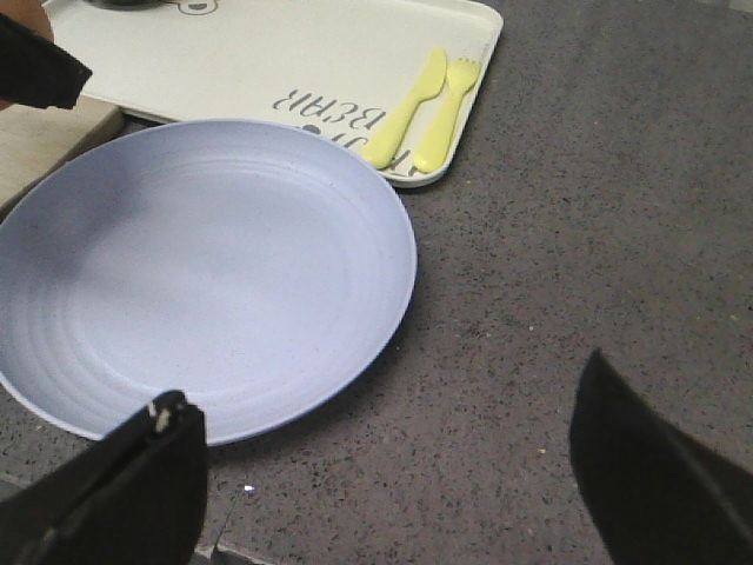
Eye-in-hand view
how far ahead of the gripper tips is the wooden cutting board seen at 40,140 along its axis
Round it. Write numbers in words.
twenty-nine centimetres
Move the end effector until it points at the tray seen at 318,65 — how far in each direction, sideways and vertical? Round it. Write numbers in words.
five centimetres to the left; six centimetres up
Along the tool's pointing axis, how far past the tip is the plate seen at 226,261? Round it. Write numbers in words.
twenty-three centimetres
Report the horizontal and vertical correction that brings the gripper in line with the wooden cutting board. Round it. Write numbers in words.
twenty-two centimetres to the left; one centimetre up
